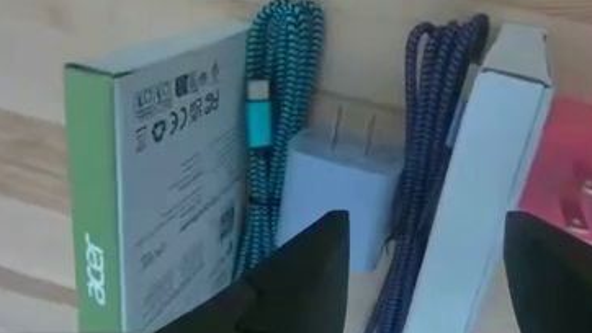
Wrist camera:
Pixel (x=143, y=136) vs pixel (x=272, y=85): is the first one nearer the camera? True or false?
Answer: true
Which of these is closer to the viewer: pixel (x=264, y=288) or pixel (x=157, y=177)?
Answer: pixel (x=264, y=288)
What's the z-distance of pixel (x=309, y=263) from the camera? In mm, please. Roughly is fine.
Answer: about 79 mm
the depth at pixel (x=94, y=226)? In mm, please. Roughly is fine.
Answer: about 153 mm
